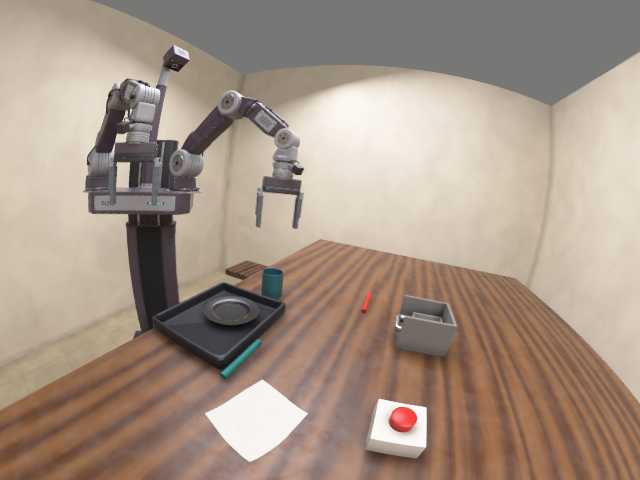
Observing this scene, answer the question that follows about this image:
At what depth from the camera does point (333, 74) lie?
1.996 metres

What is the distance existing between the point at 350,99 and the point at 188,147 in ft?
5.833

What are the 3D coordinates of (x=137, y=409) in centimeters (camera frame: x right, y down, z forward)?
(-30.8, 28.6, 25.1)

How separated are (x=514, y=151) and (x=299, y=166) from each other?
2.143 meters

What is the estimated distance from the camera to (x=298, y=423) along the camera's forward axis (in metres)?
0.319

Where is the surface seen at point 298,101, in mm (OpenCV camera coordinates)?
(-218, -1401, 2160)

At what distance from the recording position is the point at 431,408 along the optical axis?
1.170ft

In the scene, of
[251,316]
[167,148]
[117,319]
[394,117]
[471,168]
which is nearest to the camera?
[251,316]

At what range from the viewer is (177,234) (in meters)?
2.047

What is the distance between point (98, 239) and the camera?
4.084 ft

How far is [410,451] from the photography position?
24.9cm

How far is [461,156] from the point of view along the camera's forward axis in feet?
5.848

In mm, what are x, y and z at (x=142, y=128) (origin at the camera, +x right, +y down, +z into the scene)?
(-421, -265, 421)

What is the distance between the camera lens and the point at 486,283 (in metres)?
1.129

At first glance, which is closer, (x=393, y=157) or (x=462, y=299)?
(x=462, y=299)

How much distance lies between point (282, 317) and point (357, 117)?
197.2cm

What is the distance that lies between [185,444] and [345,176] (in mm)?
2168

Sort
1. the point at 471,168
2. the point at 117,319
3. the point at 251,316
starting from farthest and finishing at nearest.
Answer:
the point at 471,168 → the point at 117,319 → the point at 251,316

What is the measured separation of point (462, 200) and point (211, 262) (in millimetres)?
2700

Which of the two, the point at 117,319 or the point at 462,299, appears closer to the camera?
the point at 462,299

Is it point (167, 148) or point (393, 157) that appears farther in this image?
point (393, 157)

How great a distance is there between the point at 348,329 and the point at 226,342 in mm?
327

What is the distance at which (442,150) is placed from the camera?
6.007 ft
